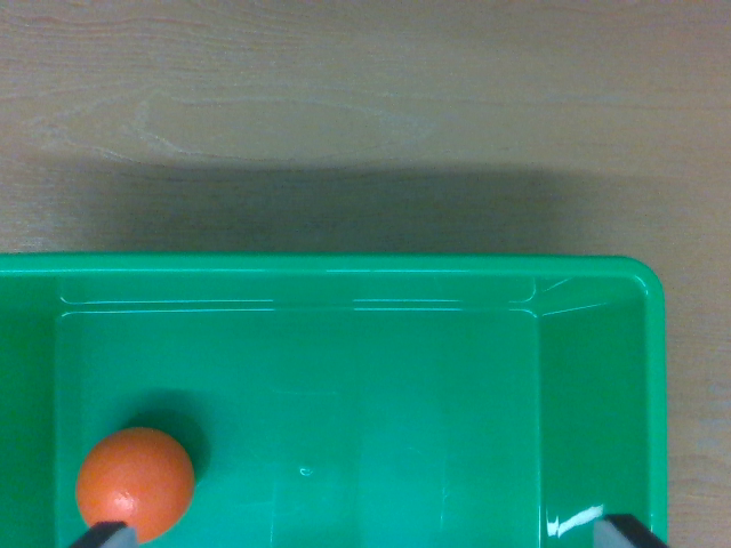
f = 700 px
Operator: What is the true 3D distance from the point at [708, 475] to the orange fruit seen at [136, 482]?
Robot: 0.412 meters
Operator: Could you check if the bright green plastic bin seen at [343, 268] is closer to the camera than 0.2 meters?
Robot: No
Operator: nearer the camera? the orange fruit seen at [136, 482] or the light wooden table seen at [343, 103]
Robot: The orange fruit
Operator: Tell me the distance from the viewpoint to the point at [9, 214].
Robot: 0.490 meters
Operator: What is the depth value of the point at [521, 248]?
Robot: 0.523 meters
